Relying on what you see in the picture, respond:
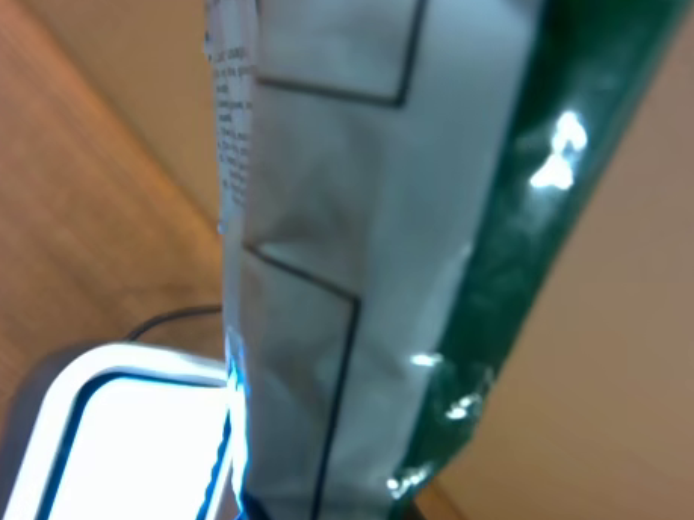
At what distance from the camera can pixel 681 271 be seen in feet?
0.720

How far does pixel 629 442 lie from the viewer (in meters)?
0.309

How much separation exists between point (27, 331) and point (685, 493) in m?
0.407

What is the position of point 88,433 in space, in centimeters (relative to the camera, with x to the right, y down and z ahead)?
(-10.0, 6.7, 18.5)

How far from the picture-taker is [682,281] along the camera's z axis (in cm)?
22.2

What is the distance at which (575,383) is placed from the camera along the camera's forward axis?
0.966 ft

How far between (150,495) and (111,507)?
0.053 ft

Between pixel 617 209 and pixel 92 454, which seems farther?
pixel 617 209

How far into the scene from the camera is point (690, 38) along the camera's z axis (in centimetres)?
16.4

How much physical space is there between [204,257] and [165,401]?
14.6 centimetres

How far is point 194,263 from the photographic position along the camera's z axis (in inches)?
12.93

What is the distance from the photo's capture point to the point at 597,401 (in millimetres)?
297

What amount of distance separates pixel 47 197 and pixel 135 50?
0.095 metres

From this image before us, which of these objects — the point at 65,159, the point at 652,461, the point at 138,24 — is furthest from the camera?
the point at 652,461

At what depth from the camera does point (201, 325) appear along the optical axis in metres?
0.323

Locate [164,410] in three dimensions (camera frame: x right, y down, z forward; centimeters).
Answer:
(-7.8, 6.4, 20.5)
